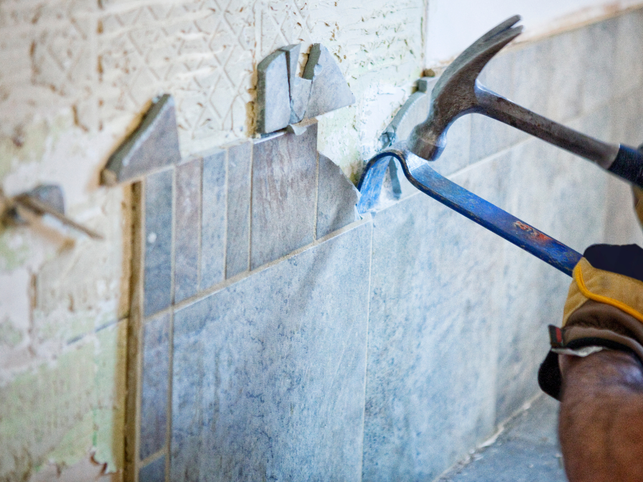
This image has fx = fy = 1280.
Next: overall length of the broken tile piece at column 283, row 195. Approximately 9.8 centimeters.
Would a 3 centimeters slot accommodate the broken tile piece at column 283, row 195 widthwise? Reply YES or NO. NO.
Depth to the claw hammer at column 602, row 153, please. Approximately 104.6 centimeters.
